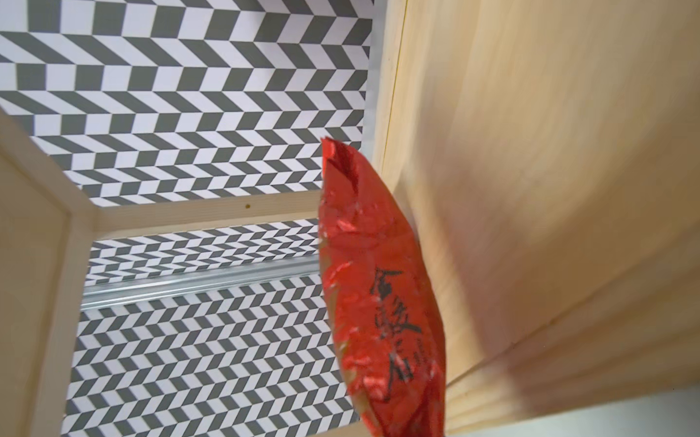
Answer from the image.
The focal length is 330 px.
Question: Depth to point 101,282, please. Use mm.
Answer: I'd estimate 655 mm.

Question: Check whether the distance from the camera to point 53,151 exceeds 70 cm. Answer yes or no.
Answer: No.

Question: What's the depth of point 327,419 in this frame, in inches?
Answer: Estimated at 23.1 in.

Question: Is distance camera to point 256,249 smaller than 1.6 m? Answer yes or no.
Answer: Yes.

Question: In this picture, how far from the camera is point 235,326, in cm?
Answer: The depth is 65.3 cm.

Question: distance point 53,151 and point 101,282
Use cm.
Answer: Looks like 34.6 cm.

